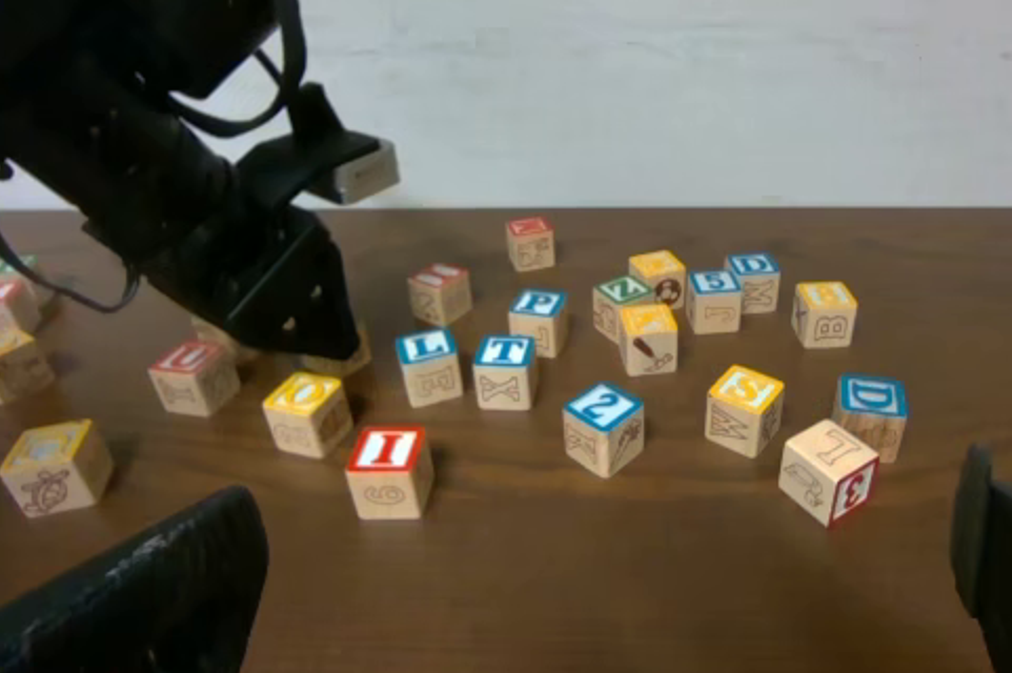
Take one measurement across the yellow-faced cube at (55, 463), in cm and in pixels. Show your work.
True size ≈ 4.0 cm
Edges: (48, 428), (65, 510)
Apparent size = √((65 - 48)² + (510 - 428)²) = 84 px
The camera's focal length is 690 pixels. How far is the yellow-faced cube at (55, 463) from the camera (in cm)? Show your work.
Distance = focal length · true size / apparent size = 690 · 4.0 / 84 = 32.9 cm
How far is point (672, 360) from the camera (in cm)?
40.7
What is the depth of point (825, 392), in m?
0.393
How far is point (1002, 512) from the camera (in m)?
0.086
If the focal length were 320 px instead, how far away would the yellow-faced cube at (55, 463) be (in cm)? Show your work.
Distance = focal length · true size / apparent size = 320 · 4.0 / 84 = 15.2 cm
